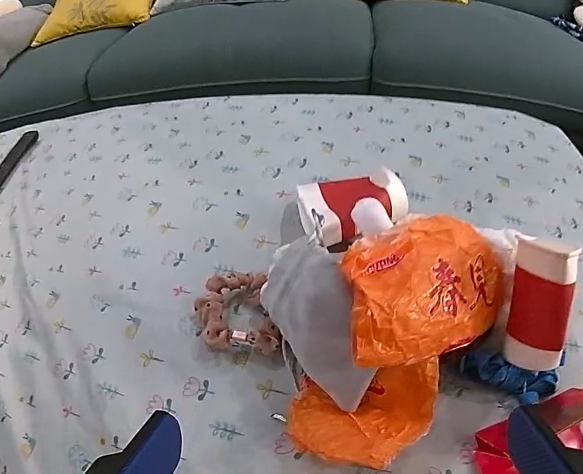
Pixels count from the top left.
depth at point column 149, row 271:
341 mm
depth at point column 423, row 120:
473 mm
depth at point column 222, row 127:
488 mm
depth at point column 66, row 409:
257 mm
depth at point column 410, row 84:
809 mm
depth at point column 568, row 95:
747 mm
